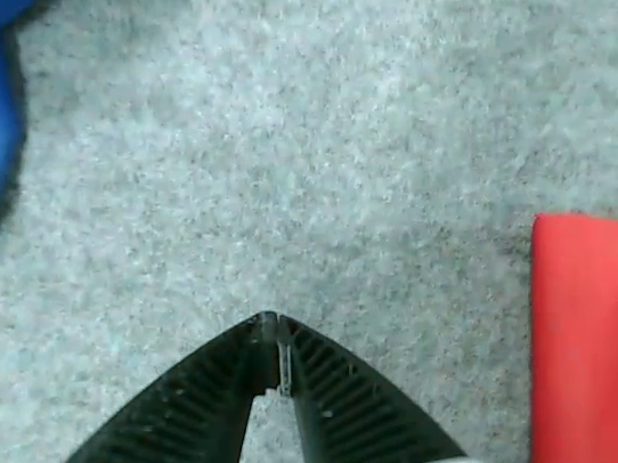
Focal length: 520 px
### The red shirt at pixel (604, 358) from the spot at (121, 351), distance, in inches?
Approximately 5.1 inches

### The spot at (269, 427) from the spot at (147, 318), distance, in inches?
Approximately 1.8 inches

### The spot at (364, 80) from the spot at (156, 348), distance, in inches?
Approximately 3.8 inches

